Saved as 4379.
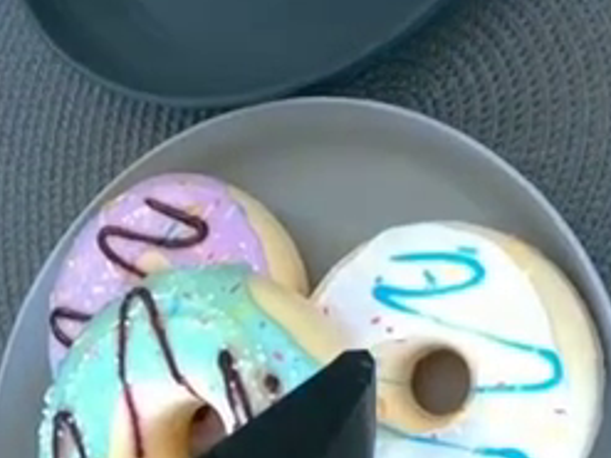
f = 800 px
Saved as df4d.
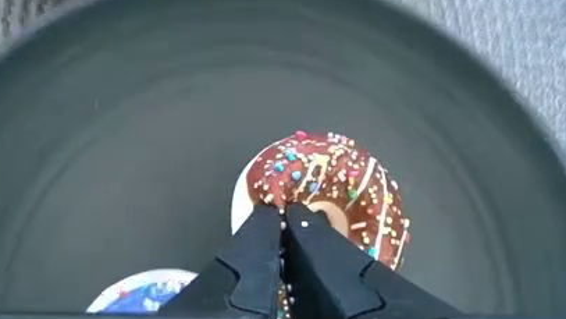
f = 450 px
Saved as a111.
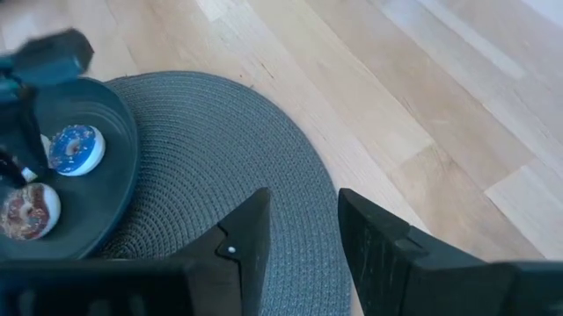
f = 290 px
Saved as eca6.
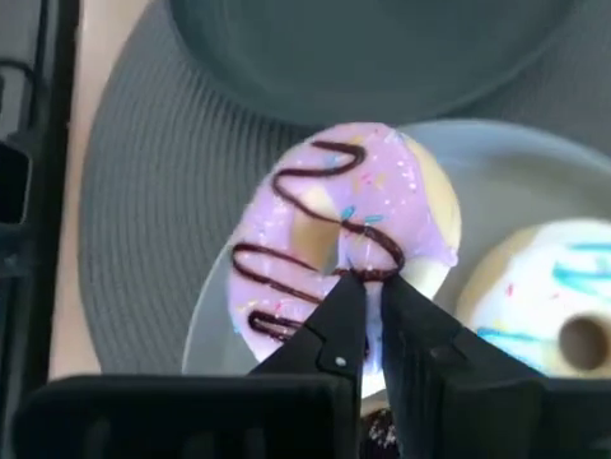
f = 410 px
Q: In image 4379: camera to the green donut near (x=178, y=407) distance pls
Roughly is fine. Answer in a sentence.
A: I'd estimate 0.19 m.
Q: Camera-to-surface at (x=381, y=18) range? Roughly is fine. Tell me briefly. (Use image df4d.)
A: Around 0.13 m.
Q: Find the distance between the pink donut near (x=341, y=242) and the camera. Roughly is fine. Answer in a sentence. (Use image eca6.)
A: The depth is 0.12 m.
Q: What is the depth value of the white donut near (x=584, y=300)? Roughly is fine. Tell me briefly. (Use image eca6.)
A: Estimated at 0.12 m.
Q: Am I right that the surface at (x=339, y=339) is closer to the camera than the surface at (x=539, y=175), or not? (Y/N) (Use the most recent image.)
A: Y
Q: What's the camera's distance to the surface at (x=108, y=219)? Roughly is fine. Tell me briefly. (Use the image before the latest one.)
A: Depth: 0.24 m.
